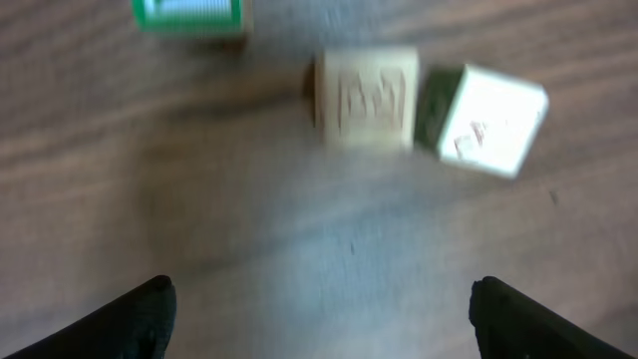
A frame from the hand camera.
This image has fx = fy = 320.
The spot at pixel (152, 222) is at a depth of 14.2 centimeters.
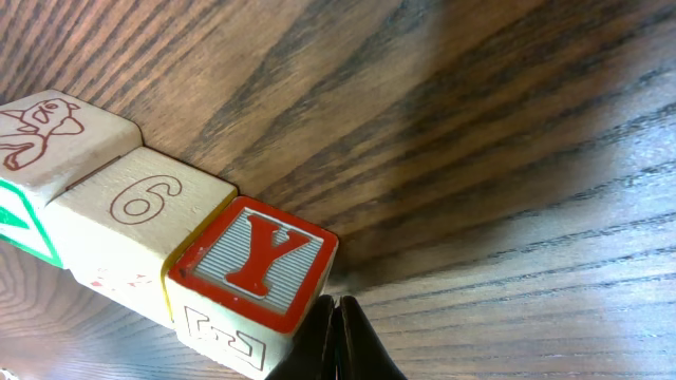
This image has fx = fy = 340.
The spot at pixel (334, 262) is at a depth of 9.6 centimeters.
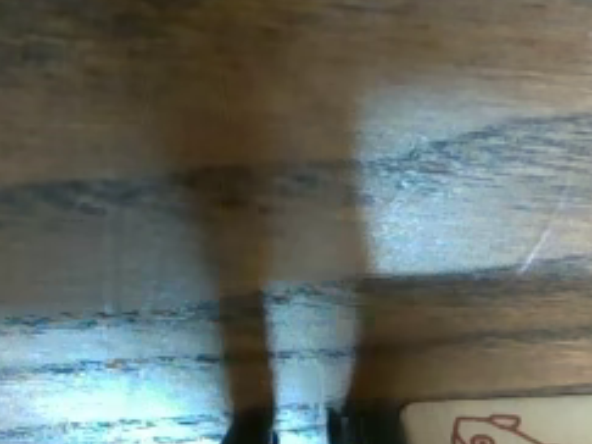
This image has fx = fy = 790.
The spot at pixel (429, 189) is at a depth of 7.7 centimeters.
